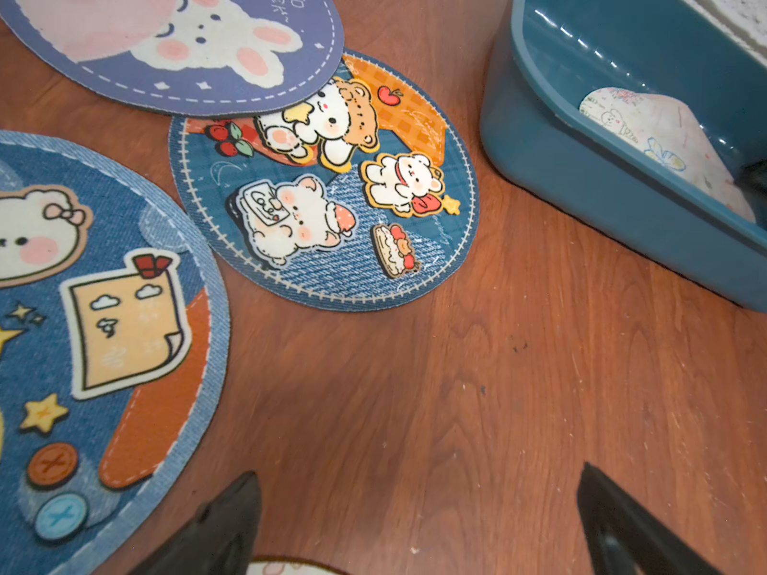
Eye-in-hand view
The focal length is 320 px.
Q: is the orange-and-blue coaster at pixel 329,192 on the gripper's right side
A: No
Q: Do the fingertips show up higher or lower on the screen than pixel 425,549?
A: In the frame, the fingertips appear higher than pixel 425,549.
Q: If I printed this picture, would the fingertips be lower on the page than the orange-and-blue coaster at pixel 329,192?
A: Yes.
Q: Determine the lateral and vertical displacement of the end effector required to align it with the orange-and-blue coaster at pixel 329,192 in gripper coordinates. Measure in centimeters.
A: Move 5.4 cm left and 5.3 cm up.
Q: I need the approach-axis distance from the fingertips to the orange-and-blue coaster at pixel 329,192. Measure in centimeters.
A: That'd be 12.7 cm.
